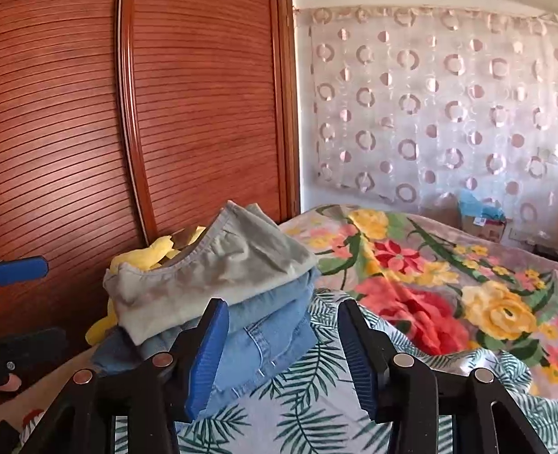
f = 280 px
**Question:** Estimate how far from the lens the spot at pixel 450,98 is. Give it in centimetres. Don't use digits.
**Answer:** one hundred forty-three centimetres

**Question:** Which lies at a shorter distance from the camera: the spot at pixel 367,438 or the spot at pixel 163,121?
**Answer:** the spot at pixel 367,438

**Question:** Estimate the camera's range to the spot at pixel 87,298. Give it in centimetres. Don't use digits.
**Answer:** sixty-eight centimetres

**Question:** What depth would a depth sensor at the camera report for the spot at pixel 334,93 (centimetres)? Don't use digits.
**Answer:** one hundred eighty-nine centimetres

